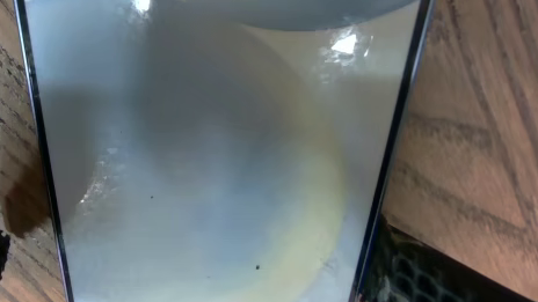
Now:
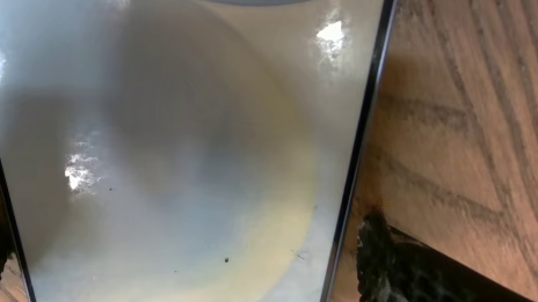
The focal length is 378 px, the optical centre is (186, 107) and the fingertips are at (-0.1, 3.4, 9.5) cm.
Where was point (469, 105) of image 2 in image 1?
[492, 124]
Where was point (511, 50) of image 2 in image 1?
[534, 73]
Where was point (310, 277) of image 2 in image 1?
[337, 286]
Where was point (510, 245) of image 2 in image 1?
[534, 261]
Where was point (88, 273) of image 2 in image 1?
[120, 275]
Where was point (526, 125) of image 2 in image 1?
out of view
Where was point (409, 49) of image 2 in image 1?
[436, 71]
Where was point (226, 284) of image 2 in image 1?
[256, 290]
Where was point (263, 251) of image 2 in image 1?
[294, 258]
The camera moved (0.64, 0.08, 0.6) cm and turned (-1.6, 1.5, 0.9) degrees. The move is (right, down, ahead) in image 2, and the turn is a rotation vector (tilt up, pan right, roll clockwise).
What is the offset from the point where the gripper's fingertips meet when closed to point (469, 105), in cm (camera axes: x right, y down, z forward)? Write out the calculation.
In image 1: (492, 124)
Lens distortion: small
Without the rotation = (492, 124) rotated by (1.6, -1.5, -0.9) degrees = (476, 109)
Shift in x = 476 - 469 = 7 px, too small to triangulate
Depth: about 8.1 cm
Right of the camera = (x - centre x) * depth / focal length = (469 - 186) * 8.1 / 378 = 6.1 cm
Down from the camera = (y - centre y) * depth / focal length = (105 - 107) * 8.1 / 378 = 0.0 cm
Offset = (right, down, depth) - fingertips = (6.1, 0.0, 8.1) - (-0.1, 3.4, 9.5) = (6.2, -3.4, -1.4) cm
Between the fingers? no
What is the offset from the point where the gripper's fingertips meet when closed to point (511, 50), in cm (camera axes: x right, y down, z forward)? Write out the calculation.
In image 1: (534, 73)
Lens distortion: small
Without the rotation = (534, 73) rotated by (1.6, -1.5, -0.9) degrees = (517, 58)
Shift in y = 58 - 50 = 8 px, too small to triangulate
Depth: about 7.6 cm
Right of the camera = (x - centre x) * depth / focal length = (511 - 186) * 7.6 / 378 = 6.5 cm
Down from the camera = (y - centre y) * depth / focal length = (50 - 107) * 7.6 / 378 = -1.1 cm
Offset = (right, down, depth) - fingertips = (6.5, -1.1, 7.6) - (-0.1, 3.4, 9.5) = (6.6, -4.5, -1.9) cm
Between the fingers? no
